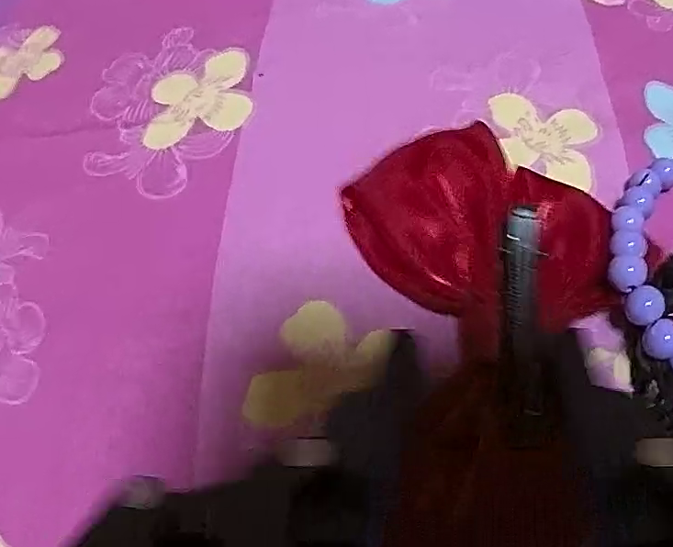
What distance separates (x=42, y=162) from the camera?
166 millimetres

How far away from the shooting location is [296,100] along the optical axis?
16.7 cm

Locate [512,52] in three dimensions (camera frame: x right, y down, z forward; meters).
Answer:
(0.057, -0.073, 0.170)

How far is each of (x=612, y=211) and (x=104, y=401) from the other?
14.6cm

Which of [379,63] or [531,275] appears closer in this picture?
[531,275]

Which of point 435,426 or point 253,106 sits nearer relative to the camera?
point 435,426

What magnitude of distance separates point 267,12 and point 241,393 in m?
0.13

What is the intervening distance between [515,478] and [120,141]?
0.476 ft

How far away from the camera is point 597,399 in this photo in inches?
3.53

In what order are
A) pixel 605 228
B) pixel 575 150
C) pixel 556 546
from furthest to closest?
1. pixel 575 150
2. pixel 605 228
3. pixel 556 546

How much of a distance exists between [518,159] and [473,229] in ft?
0.13

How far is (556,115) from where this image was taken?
15.9cm

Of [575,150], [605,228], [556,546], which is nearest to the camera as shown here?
[556,546]

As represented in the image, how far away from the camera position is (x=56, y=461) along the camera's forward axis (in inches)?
5.06

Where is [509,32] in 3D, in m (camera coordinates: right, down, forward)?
(0.057, -0.083, 0.174)

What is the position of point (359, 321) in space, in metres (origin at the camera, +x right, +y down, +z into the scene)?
(0.005, 0.012, 0.138)

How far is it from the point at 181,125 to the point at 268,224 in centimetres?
4.7

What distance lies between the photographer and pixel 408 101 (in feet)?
0.54

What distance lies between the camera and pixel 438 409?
0.12 m

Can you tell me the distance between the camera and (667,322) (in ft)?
0.37

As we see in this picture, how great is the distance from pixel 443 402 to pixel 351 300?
1.36 inches

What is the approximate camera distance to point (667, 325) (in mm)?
112
